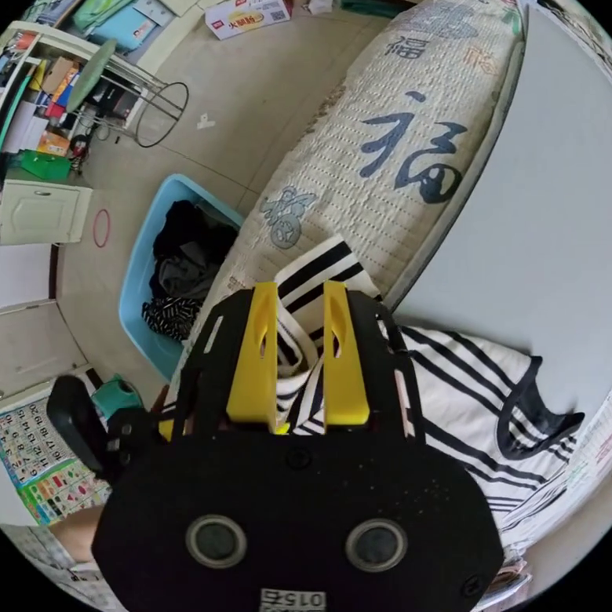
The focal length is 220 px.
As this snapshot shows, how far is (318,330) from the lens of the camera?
0.701 ft

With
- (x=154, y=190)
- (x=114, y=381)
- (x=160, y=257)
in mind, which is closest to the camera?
(x=160, y=257)

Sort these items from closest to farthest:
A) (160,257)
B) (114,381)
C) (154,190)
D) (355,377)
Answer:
1. (355,377)
2. (160,257)
3. (154,190)
4. (114,381)

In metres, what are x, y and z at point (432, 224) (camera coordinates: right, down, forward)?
(0.120, -0.074, 0.178)

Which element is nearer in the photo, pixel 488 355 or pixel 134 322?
pixel 488 355

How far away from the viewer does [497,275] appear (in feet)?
0.490

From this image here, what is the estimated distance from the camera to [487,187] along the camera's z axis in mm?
137

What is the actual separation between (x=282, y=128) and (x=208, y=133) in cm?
33.8

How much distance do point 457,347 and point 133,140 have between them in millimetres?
1563

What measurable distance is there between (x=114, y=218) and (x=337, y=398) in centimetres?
146.9

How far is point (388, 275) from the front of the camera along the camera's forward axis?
0.656ft

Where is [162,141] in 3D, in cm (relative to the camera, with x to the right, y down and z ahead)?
(-69.1, -77.2, 72.8)

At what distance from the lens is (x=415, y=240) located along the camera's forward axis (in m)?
0.186

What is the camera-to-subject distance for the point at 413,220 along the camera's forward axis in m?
0.182

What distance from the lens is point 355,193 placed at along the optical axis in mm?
195

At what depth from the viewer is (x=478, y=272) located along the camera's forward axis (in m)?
0.155

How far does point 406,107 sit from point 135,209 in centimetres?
122.1

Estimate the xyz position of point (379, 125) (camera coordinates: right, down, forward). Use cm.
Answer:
(7.7, -18.2, 17.0)

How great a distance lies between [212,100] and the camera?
2.071ft

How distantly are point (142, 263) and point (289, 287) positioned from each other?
621 mm

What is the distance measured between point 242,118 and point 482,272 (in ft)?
3.044

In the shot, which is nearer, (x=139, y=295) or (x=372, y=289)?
(x=372, y=289)

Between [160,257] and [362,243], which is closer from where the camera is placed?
[362,243]
